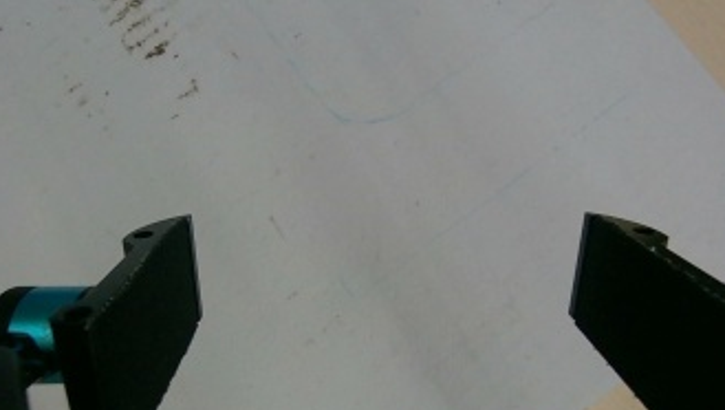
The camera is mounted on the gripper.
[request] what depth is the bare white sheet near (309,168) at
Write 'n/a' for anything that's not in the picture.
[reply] Roughly 0.279 m
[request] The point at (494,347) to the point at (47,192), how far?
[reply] Roughly 0.271 m
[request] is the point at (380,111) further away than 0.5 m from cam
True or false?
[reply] False
